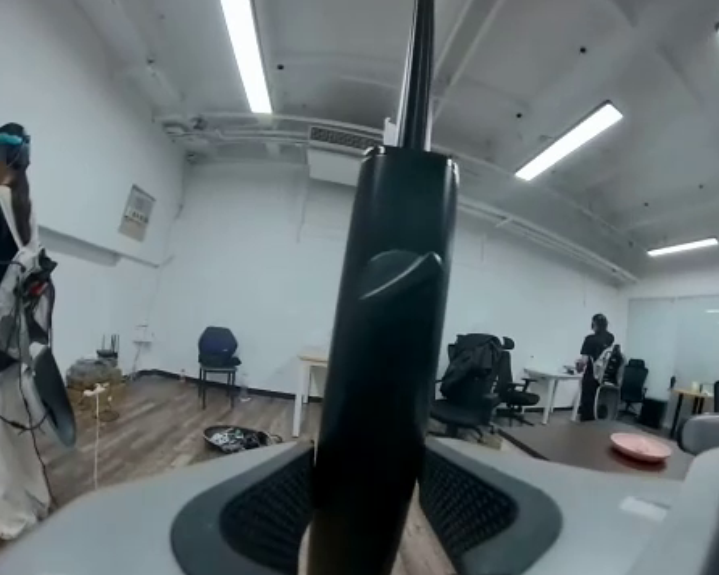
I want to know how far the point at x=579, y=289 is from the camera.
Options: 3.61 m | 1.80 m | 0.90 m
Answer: 3.61 m
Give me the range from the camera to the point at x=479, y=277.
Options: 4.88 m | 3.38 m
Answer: 3.38 m
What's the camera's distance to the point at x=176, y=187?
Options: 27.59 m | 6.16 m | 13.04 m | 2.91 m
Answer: 2.91 m
